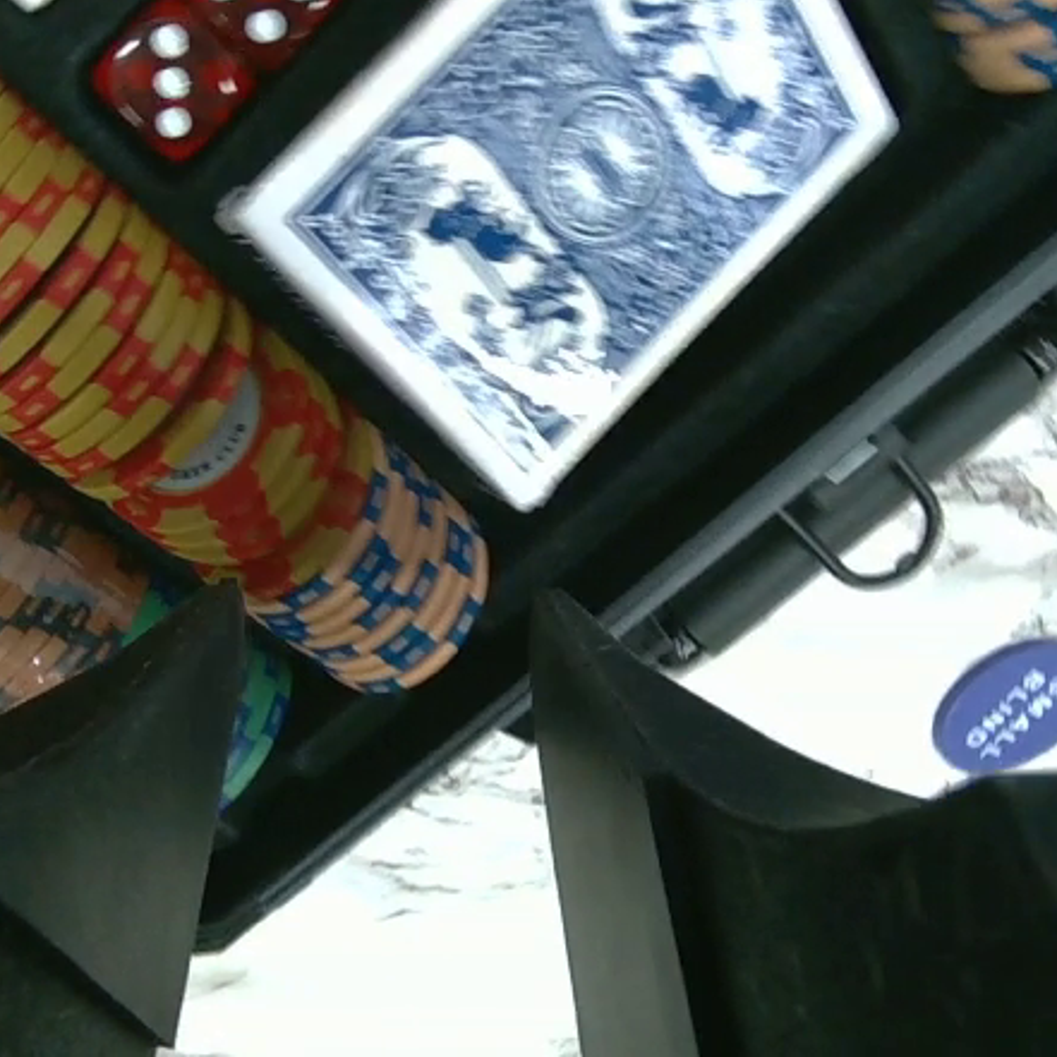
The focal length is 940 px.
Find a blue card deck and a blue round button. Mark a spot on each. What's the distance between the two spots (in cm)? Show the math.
Blue card deck: at (636, 97), depth ≈ 13.8 cm
Blue round button: at (1012, 708), depth ≈ 26.5 cm
Offset in the image plane ≈ 18.2 cm
Depth offset = 26.5 − 13.8 = 12.7 cm
Straight-line distance = √(offset in the image plane² + depth offset²) = √(18.2² + 12.7²) = 22.2 cm
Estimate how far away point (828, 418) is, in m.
0.151
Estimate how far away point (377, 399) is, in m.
0.161
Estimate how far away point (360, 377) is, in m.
0.158
